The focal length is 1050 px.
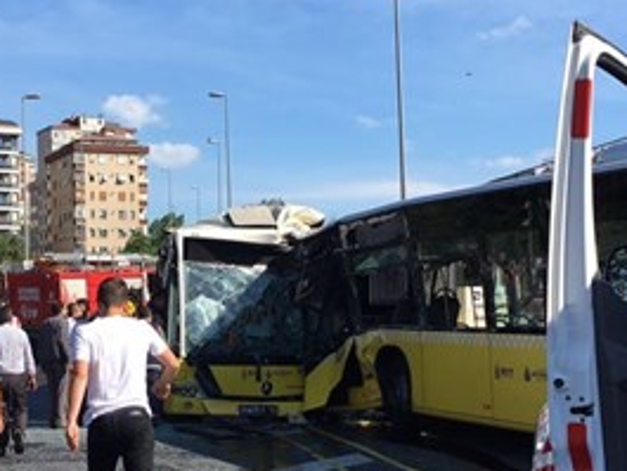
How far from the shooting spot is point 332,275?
1483cm

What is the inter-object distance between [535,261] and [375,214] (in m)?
3.40

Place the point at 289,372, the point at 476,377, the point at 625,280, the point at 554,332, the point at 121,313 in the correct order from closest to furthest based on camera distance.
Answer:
the point at 554,332 < the point at 625,280 < the point at 121,313 < the point at 476,377 < the point at 289,372

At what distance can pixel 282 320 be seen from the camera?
49.1ft

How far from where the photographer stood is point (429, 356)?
41.2 feet

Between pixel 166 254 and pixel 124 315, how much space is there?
860cm

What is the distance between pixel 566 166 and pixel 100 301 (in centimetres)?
418

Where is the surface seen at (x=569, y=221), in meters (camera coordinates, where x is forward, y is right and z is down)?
(3.15, 0.72, -0.04)

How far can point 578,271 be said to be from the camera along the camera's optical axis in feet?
10.2

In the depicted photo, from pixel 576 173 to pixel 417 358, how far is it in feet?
32.3

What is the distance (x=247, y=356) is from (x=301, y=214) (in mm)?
2656

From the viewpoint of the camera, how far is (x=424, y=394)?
12718 millimetres

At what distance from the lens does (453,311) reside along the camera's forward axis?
480 inches

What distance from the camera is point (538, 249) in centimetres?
1072

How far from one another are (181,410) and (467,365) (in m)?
4.53

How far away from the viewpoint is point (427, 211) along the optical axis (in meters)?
12.7

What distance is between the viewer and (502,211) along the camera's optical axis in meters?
11.4

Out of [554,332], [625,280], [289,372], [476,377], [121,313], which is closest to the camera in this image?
[554,332]

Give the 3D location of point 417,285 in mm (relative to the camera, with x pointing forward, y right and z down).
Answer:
(12945, 1231, 609)

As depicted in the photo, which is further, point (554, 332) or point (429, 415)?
point (429, 415)

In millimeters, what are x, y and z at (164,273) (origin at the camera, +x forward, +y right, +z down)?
(15486, -2213, 561)

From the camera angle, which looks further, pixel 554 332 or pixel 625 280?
pixel 625 280

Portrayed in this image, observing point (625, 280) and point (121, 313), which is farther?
point (121, 313)
